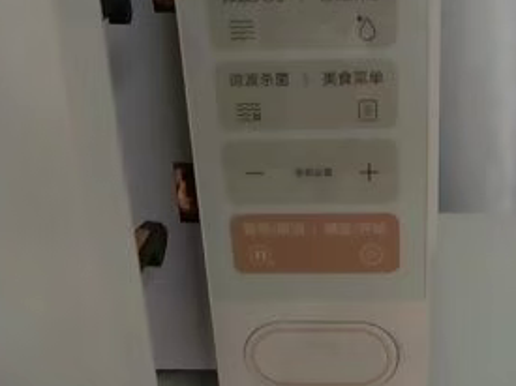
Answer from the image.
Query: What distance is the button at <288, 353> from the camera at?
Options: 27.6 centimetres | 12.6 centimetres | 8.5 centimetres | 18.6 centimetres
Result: 27.6 centimetres
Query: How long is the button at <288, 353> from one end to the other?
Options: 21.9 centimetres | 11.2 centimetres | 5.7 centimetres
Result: 5.7 centimetres
